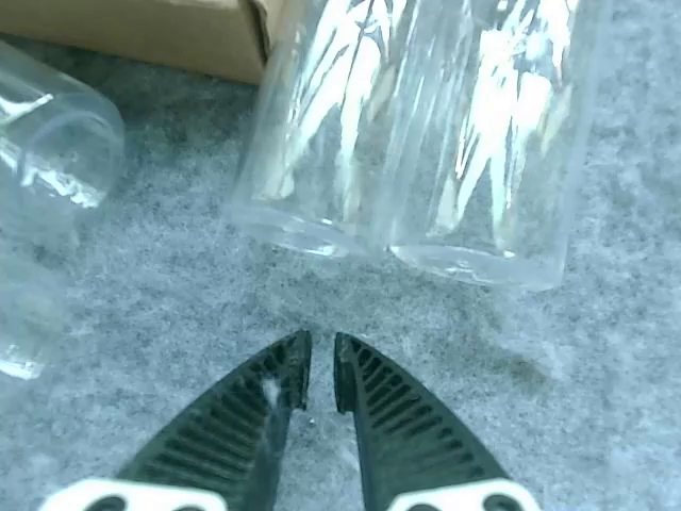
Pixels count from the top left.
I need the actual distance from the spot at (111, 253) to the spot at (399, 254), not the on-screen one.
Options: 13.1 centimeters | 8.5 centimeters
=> 8.5 centimeters
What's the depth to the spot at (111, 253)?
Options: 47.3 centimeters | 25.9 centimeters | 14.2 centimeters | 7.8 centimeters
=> 14.2 centimeters
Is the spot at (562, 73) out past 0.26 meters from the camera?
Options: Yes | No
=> No
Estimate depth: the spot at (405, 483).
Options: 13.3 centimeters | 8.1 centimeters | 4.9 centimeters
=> 8.1 centimeters
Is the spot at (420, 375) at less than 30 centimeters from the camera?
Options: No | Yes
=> Yes
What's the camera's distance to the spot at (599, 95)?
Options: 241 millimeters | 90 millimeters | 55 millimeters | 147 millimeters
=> 147 millimeters
